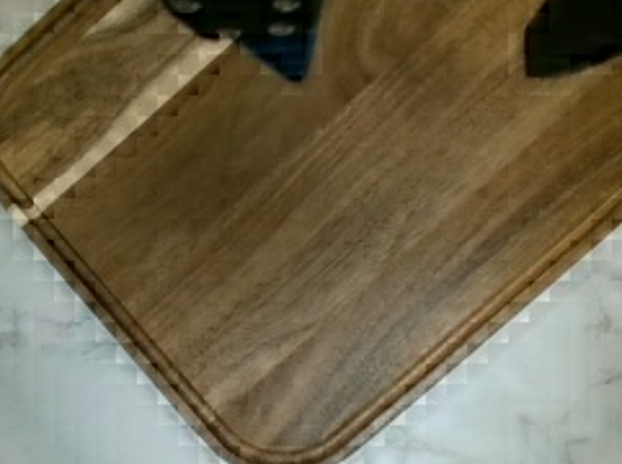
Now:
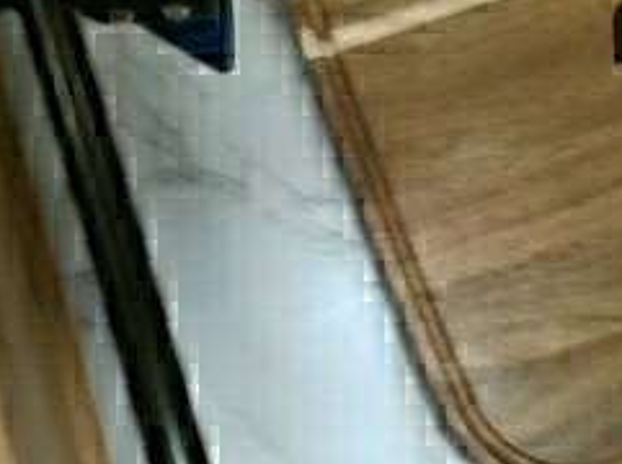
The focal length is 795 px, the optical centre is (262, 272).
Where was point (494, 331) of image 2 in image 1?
[226, 372]
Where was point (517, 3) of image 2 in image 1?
[155, 122]
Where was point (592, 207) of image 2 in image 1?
[262, 252]
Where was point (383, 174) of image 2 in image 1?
[108, 289]
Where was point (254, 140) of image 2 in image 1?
[11, 297]
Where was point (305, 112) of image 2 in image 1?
[38, 263]
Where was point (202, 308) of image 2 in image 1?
[22, 436]
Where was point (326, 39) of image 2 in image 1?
[29, 205]
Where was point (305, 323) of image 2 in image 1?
[99, 417]
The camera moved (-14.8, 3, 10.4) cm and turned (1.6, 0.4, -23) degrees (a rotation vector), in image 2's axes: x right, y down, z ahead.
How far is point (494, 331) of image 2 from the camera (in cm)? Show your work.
Same point in image 1: (226, 372)
Lens distortion: small
With the camera's turn undone = (226, 372) rotated by (-1.6, -0.4, 23) degrees = (180, 371)
Shift in x = 180 - 494 = -314 px
Pixels from centre = 180 - 262 = -82 px
Depth = (focal length * move right - pixels from centre * move ahead) / shift = (795 * (-14.8) - (-82) * 10.4) / (-314) = (-11766 - (-852.8)) / (-314) = -10913.2 / (-314) = 34.8 cm
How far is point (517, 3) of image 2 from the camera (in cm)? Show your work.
Same point in image 1: (155, 122)
Lens distortion: small
With the camera's turn undone = (155, 122) rotated by (-1.6, -0.4, 23) degrees = (213, 113)
Shift in x = 213 - 517 = -304 px
Pixels from centre = 213 - 262 = -49 px
Depth = (focal length * move right - pixels from centre * move ahead) / shift = (795 * (-14.8) - (-49) * 10.4) / (-304) = (-11766 - (-509.6)) / (-304) = -11256.4 / (-304) = 37.0 cm
